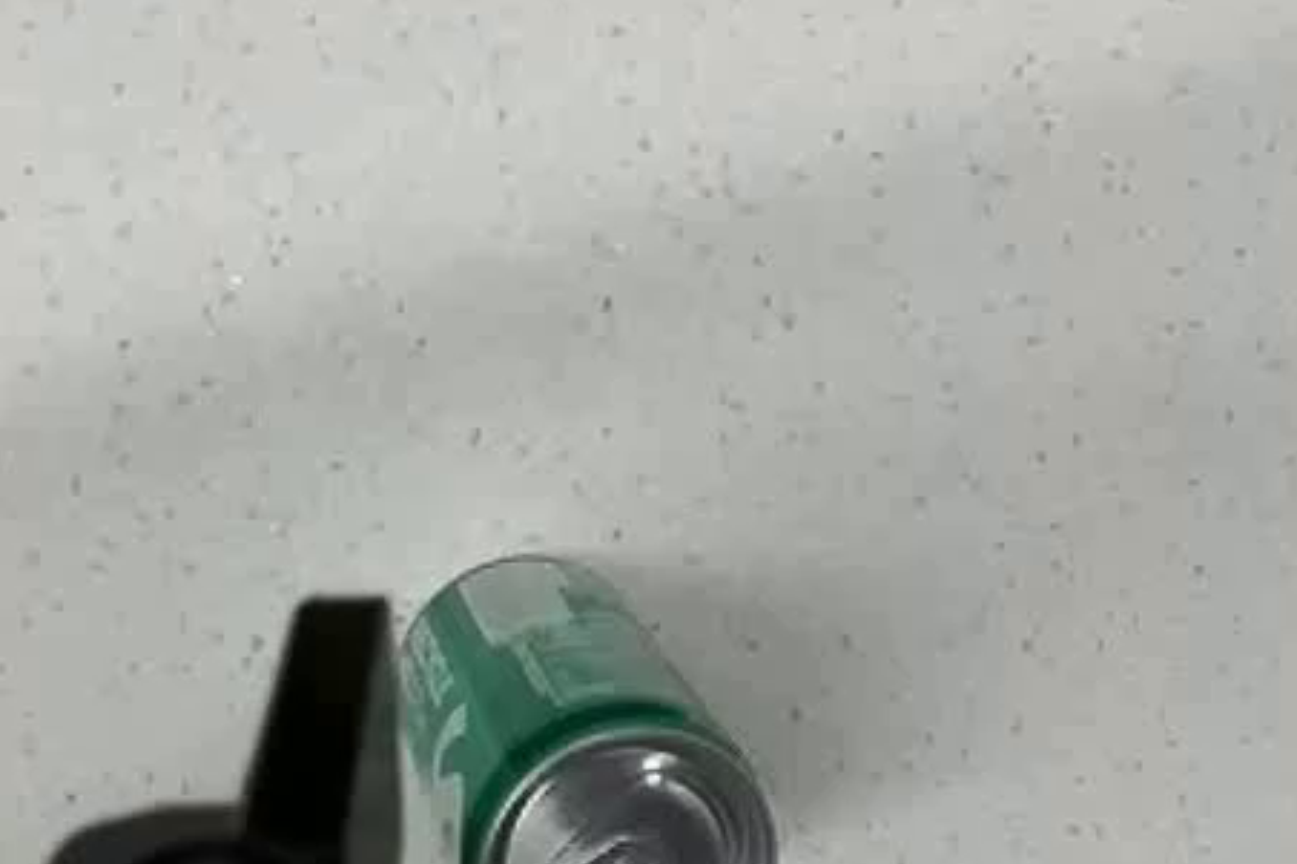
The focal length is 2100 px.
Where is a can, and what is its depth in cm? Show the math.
Pixel: (578, 762)
Edges: (447, 833), (714, 720)
Apparent size = √((714 − 447)² + (833 − 720)²) = 290 px
Real size ≈ 5.2 cm
Distance from the camera = focal length × real size / apparent size = 2100 × 5.2 / 290 = 37.7 cm
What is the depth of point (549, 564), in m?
0.450
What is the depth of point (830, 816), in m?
0.489
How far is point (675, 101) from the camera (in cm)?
43.5
